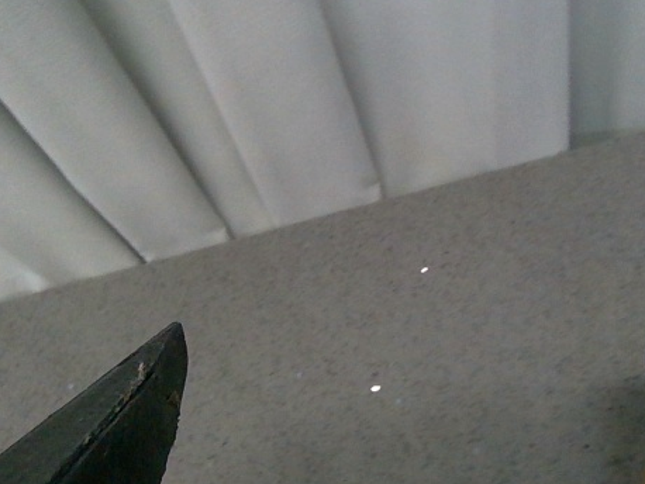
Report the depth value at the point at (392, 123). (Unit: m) 0.451 metres
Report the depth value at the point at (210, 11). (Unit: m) 0.330 metres
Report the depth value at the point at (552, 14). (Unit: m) 0.375 metres
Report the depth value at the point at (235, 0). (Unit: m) 0.328 metres
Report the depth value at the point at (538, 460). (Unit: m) 0.326 metres
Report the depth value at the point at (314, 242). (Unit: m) 0.480 metres
